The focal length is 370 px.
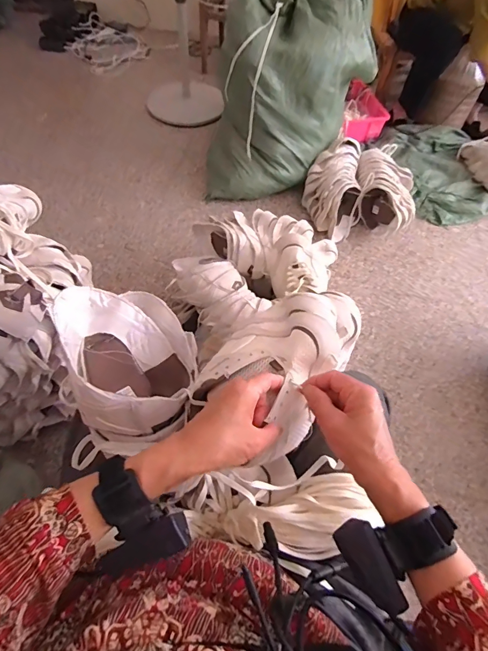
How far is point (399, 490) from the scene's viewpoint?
1.045 ft

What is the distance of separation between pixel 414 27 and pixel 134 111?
1218 millimetres

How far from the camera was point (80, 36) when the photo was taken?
1854 mm

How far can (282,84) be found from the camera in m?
1.111

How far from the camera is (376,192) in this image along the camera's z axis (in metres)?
1.302

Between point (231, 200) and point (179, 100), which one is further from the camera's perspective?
point (179, 100)

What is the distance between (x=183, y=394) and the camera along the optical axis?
444mm

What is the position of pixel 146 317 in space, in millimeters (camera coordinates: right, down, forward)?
(-131, -10, 501)

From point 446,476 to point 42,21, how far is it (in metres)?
2.476

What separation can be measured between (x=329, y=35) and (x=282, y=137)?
11.64 inches

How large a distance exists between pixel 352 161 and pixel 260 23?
20.54 inches

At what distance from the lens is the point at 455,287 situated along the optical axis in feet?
4.108

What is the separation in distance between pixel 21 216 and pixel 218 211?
0.831 meters

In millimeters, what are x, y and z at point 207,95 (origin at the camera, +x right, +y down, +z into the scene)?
(-160, -1016, 1649)

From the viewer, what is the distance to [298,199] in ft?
4.697

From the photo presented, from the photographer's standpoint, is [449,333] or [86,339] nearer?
[86,339]

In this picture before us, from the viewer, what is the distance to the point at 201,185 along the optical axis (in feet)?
4.605

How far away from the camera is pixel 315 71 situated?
1.111 metres

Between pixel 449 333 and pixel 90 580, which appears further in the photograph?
pixel 449 333

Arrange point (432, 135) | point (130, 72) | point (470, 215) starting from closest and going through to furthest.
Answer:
point (470, 215) < point (432, 135) < point (130, 72)

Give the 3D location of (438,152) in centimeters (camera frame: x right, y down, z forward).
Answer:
(84.0, -74.5, 161.1)

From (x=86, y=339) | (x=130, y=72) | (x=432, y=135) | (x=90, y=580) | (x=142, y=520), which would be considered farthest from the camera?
(x=130, y=72)

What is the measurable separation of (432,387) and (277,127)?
3.077 ft
